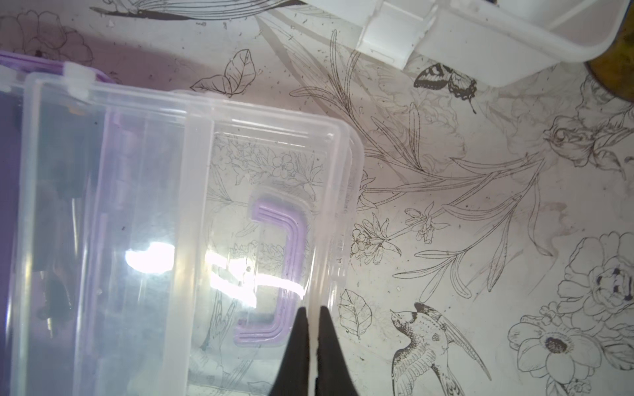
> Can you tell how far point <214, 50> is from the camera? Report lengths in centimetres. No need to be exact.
Approximately 22 cm.
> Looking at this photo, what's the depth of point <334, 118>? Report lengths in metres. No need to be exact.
0.22 m or so.
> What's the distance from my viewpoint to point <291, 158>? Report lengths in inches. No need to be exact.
It's 8 in away.
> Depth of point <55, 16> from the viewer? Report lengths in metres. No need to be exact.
Its depth is about 0.22 m.
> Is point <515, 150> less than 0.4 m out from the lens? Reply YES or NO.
YES
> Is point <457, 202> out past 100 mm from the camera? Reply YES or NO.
YES
